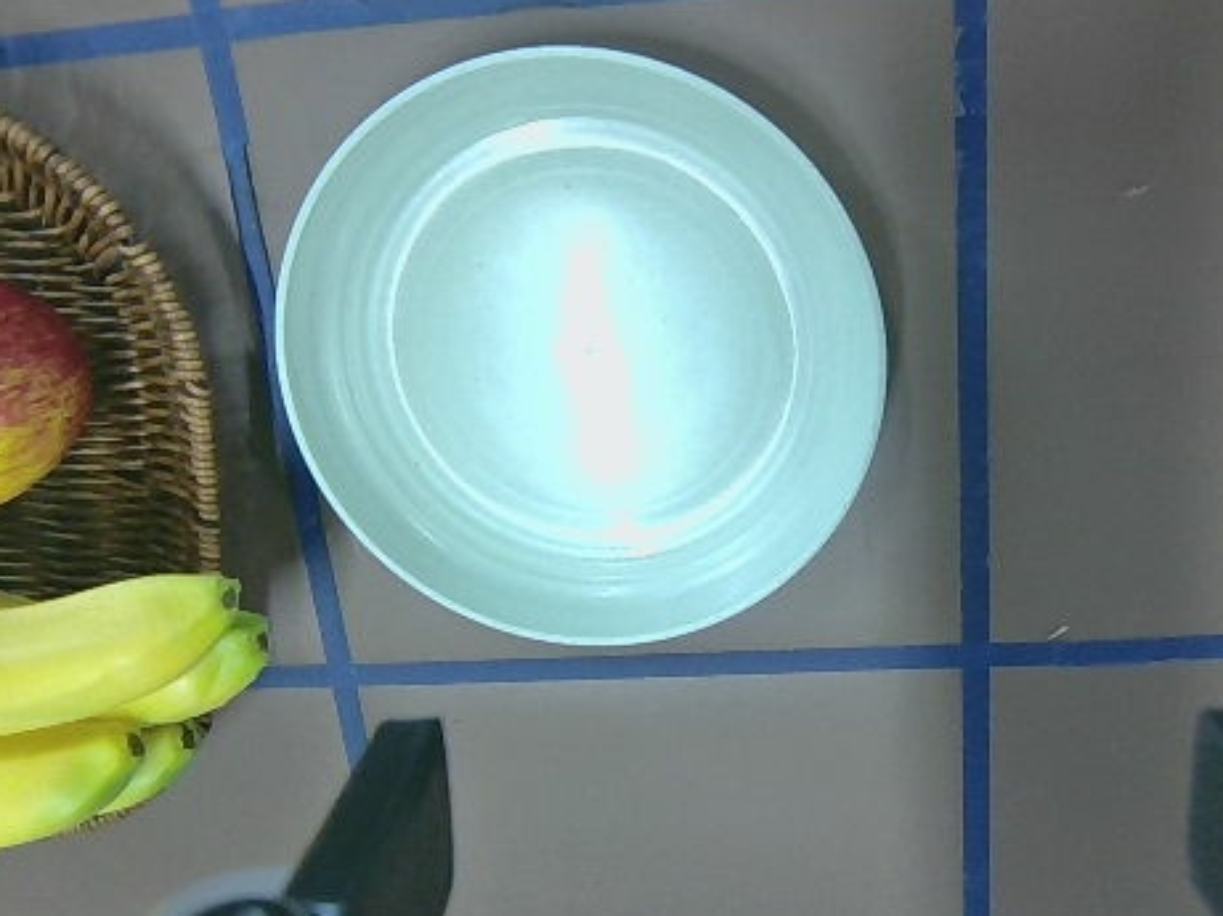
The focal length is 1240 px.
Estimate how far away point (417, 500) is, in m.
0.426
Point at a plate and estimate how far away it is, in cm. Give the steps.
Position in the image: (582, 333)
Opposite edges: (277, 345), (884, 345)
Size in the image = 884 − 277 = 607 px
Actual size ≈ 19.4 cm
Depth = focal length × actual size ÷ size in the image = 1240 × 19.4 ÷ 607 = 39.6 cm
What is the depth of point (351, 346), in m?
0.409
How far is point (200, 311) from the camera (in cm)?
42.4
